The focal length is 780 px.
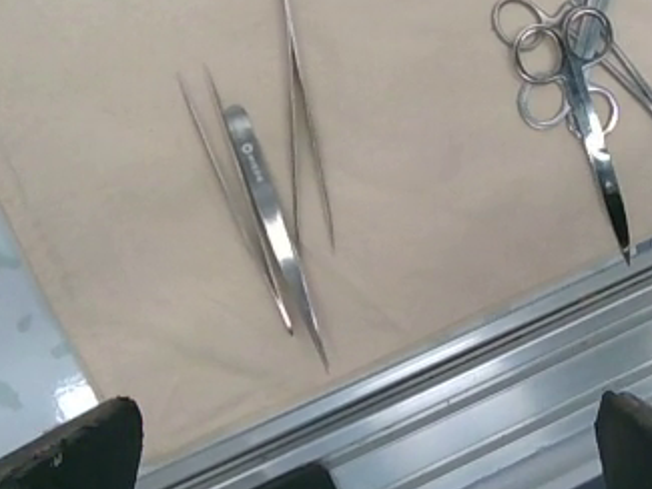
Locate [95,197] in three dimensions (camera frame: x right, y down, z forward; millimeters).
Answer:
(-104, -21, 373)

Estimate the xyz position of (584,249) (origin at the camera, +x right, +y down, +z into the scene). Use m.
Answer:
(0.137, 0.003, 0.403)

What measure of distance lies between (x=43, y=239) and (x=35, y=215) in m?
0.011

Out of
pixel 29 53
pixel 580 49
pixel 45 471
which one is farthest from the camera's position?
pixel 580 49

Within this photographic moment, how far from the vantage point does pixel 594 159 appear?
0.397m

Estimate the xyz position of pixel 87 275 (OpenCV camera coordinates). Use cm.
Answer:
(-10.9, 1.5, 37.6)

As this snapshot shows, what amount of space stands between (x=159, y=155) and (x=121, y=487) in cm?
25.3

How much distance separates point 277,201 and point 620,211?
0.590 ft

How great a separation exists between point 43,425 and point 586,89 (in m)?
0.315

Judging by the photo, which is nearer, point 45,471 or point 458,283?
point 45,471

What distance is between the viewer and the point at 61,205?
371 millimetres

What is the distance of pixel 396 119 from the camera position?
0.384 metres

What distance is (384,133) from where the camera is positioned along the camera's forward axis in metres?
0.384

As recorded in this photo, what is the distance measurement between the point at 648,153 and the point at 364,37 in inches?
6.40

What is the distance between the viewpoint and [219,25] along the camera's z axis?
1.216 feet

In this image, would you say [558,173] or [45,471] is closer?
[45,471]

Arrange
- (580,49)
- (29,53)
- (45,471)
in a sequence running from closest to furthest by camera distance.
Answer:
(45,471), (29,53), (580,49)

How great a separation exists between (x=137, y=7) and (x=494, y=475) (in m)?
0.294

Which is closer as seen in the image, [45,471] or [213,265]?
[45,471]

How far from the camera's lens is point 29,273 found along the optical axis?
0.375 m

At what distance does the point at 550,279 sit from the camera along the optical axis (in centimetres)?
40.3

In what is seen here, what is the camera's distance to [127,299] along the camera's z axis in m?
0.379

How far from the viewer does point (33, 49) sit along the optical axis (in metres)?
0.363
